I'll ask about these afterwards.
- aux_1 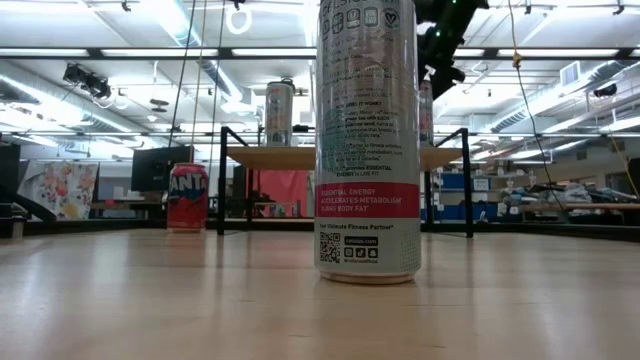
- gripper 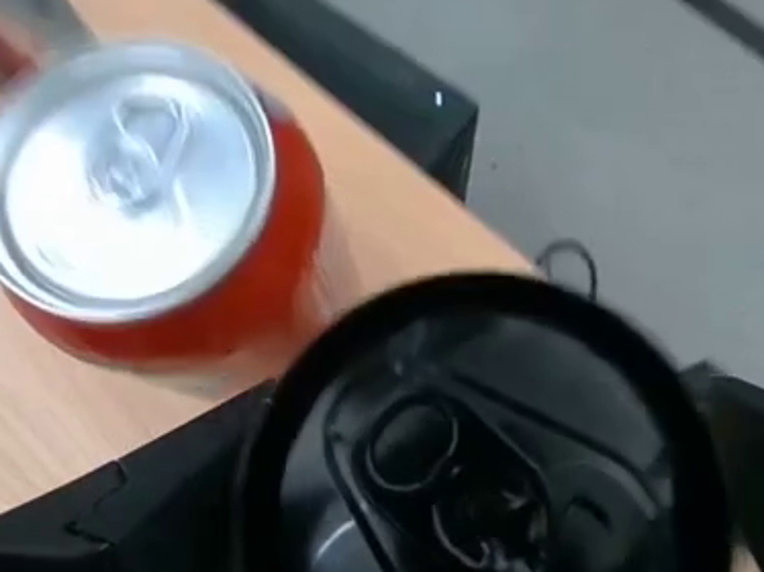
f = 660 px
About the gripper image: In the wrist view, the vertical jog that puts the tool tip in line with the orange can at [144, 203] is 29 mm up.
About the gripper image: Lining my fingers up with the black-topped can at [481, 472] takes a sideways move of 6 mm to the left.
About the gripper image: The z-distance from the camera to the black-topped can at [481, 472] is 74 mm.
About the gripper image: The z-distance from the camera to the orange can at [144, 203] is 116 mm.
